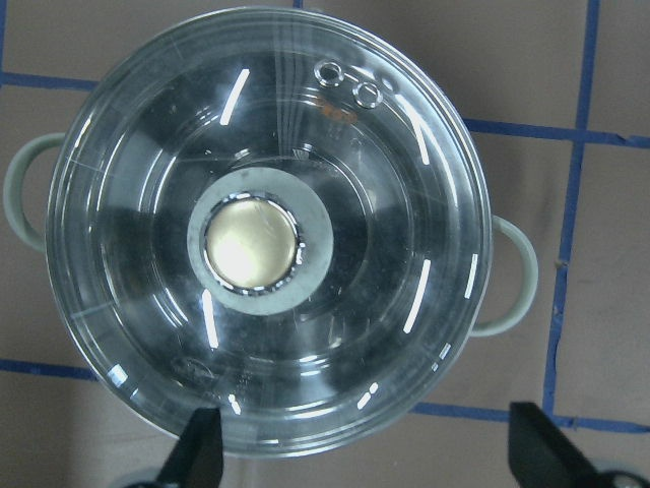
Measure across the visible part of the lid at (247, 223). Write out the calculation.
Real size ≈ 23.9 cm
Edge pixels: (59, 160), (480, 302)
Size in the image = sqrt((480 - 59)^2 + (302 - 160)^2) = 444 px
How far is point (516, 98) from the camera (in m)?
0.387
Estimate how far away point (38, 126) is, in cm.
39.2
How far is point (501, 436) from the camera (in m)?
0.398
